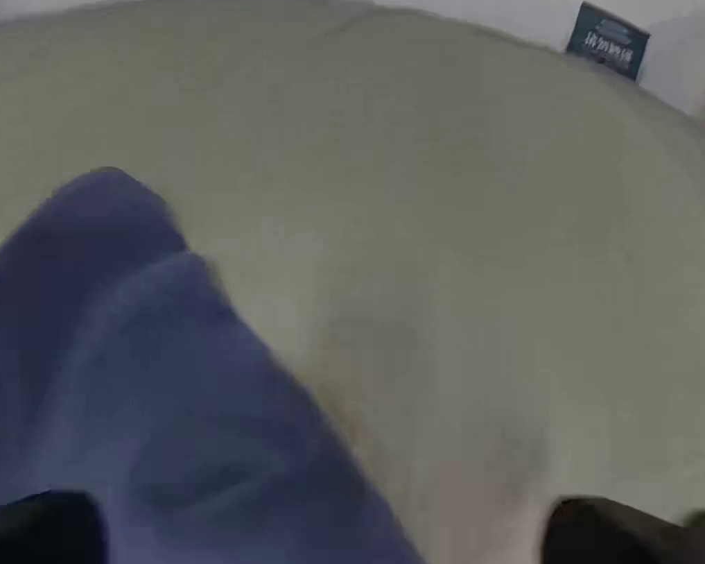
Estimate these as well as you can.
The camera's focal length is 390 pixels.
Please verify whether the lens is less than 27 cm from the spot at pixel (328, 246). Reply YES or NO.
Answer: YES.
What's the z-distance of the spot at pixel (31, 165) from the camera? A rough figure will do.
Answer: 22 cm.
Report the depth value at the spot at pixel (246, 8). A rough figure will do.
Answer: The spot at pixel (246, 8) sits about 51 cm away.
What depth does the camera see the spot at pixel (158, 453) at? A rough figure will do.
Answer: Its depth is about 16 cm.
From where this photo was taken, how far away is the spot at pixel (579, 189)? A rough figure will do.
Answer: About 28 cm from the camera.
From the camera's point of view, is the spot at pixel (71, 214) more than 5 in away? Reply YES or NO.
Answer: YES.
